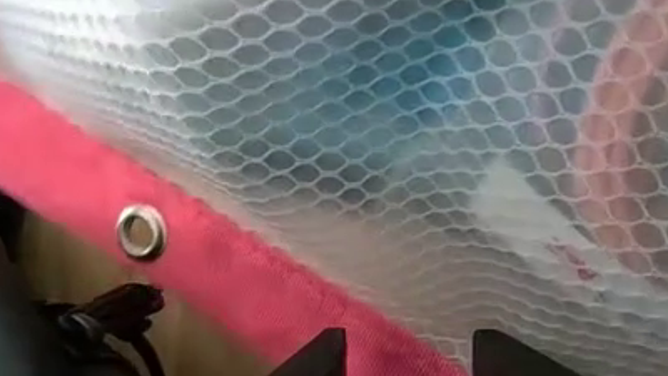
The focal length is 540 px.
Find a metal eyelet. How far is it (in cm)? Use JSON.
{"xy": [129, 229], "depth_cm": 13.8}
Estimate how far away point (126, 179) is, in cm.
13.7
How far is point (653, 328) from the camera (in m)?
0.100
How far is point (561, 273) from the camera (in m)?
0.106
